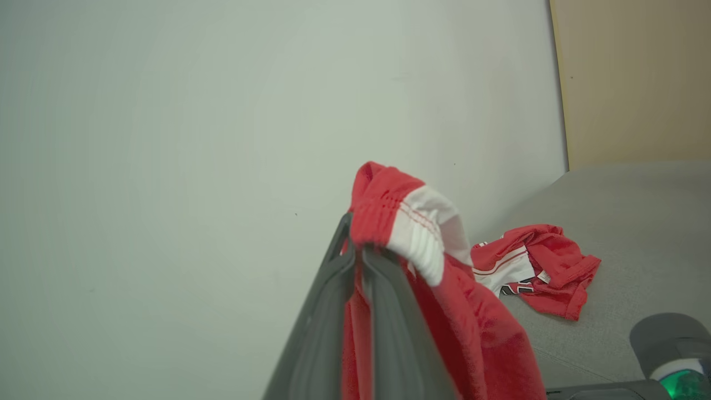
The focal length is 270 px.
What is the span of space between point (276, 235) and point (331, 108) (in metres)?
0.324

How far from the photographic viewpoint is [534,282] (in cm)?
49.5

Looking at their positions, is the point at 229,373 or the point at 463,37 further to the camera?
the point at 463,37

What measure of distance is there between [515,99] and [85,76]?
50.71 inches

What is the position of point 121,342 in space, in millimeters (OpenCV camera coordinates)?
(-409, 229, 436)

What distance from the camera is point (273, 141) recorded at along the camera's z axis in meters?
0.567

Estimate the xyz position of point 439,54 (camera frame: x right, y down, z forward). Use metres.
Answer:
(0.246, -0.478, 0.807)

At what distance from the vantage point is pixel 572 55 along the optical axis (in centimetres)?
101.4

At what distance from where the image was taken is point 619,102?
97.8cm

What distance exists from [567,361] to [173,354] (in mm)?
672

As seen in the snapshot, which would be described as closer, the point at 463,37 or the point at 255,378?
the point at 255,378

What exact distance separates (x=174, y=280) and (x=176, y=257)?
1.66 inches

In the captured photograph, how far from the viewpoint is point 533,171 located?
3.946ft

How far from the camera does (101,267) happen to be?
16.50 inches

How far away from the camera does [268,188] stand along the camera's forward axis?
22.34 inches

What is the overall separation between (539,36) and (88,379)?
5.651 ft

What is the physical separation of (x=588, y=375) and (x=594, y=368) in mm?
14

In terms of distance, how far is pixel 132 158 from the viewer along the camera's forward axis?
1.427 feet

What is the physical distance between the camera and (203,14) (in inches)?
18.63

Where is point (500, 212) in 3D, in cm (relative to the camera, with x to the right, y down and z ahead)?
(57.0, 0.8, 106.6)

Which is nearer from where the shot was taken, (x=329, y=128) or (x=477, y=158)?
(x=329, y=128)

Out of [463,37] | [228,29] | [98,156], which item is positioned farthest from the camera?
[463,37]

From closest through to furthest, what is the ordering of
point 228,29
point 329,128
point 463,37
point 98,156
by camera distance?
point 98,156 < point 228,29 < point 329,128 < point 463,37
